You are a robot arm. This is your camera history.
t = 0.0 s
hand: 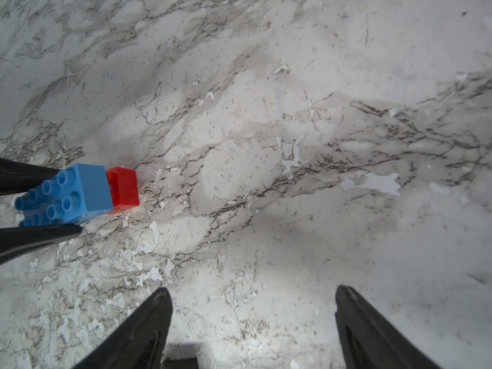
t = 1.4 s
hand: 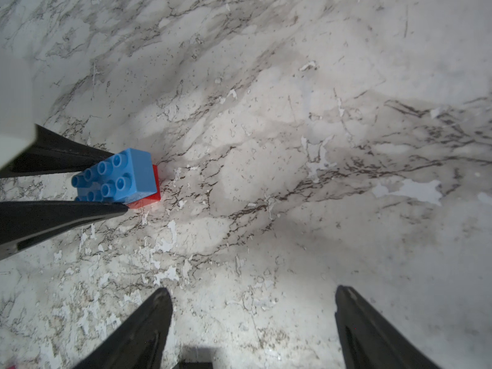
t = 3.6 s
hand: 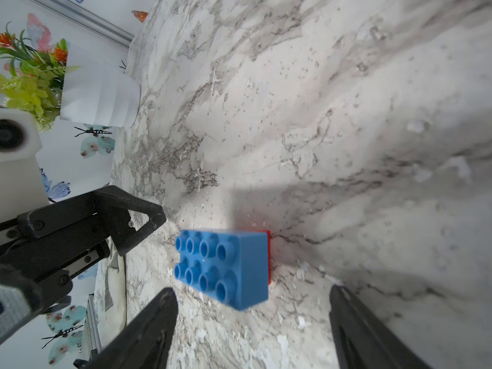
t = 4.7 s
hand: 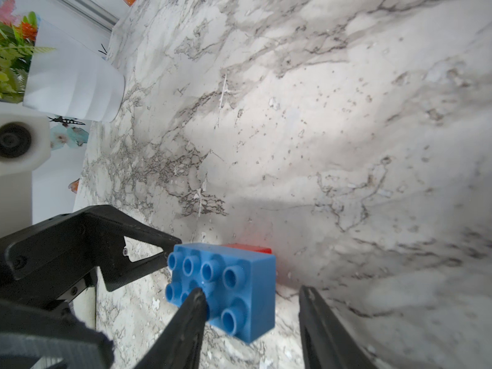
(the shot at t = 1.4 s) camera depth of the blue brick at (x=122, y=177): 147 millimetres
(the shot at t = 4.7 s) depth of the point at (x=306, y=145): 122 millimetres
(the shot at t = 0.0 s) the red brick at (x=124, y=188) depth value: 175 millimetres
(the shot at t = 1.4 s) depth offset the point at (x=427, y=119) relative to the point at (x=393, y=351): 57 millimetres
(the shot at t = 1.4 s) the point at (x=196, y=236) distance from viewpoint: 167 millimetres
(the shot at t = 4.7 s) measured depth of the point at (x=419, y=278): 81 millimetres
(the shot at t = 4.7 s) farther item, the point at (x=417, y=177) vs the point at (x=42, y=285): the point at (x=42, y=285)
